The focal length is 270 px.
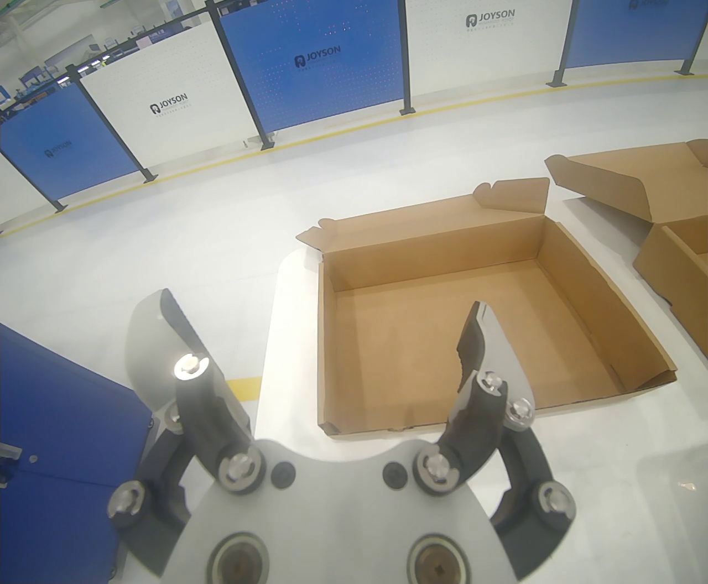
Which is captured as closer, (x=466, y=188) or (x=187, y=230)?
(x=466, y=188)

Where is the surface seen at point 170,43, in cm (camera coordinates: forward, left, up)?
(206.4, 147.1, 212.0)

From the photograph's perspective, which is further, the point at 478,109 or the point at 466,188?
the point at 478,109

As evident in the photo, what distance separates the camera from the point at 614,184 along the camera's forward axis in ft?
1.117

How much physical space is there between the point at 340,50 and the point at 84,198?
11.607 ft

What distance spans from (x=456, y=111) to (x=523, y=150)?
3.087ft

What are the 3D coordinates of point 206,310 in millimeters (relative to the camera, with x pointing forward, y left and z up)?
(1482, 775, -104)

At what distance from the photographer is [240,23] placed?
200.0cm

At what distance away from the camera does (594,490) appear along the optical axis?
0.694ft

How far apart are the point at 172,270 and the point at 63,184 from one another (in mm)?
2807

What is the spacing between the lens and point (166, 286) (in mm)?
1688

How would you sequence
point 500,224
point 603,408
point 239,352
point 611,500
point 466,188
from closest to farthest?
point 611,500
point 603,408
point 500,224
point 239,352
point 466,188

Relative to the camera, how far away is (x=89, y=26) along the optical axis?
6.951ft

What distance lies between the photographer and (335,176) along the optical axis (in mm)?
2101

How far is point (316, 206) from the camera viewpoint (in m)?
1.891

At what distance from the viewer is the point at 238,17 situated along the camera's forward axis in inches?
77.41

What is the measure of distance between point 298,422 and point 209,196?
101.25 inches

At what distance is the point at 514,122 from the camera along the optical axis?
2084mm

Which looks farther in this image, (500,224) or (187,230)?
(187,230)

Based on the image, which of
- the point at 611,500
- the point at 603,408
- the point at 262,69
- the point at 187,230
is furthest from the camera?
the point at 262,69

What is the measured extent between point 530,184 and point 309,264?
0.368 m

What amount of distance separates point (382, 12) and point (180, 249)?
2.474 metres

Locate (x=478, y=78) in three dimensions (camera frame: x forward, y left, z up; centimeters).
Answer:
(242.9, -131.1, 206.7)
